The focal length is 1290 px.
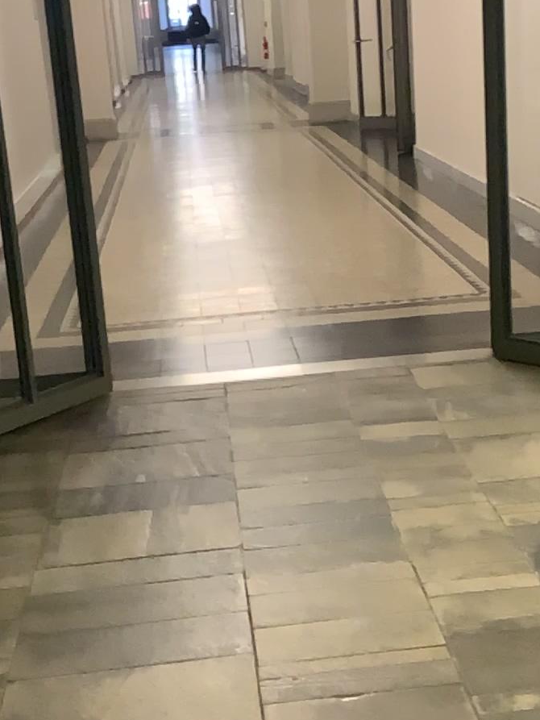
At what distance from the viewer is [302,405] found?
190 inches

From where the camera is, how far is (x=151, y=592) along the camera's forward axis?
341cm

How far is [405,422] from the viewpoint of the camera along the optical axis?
4.57 m

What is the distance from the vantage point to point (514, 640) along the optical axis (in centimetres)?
302

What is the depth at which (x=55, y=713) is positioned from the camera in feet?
9.41

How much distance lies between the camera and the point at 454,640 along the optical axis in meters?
3.04

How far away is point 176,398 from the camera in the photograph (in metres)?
5.00

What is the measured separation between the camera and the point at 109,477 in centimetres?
426
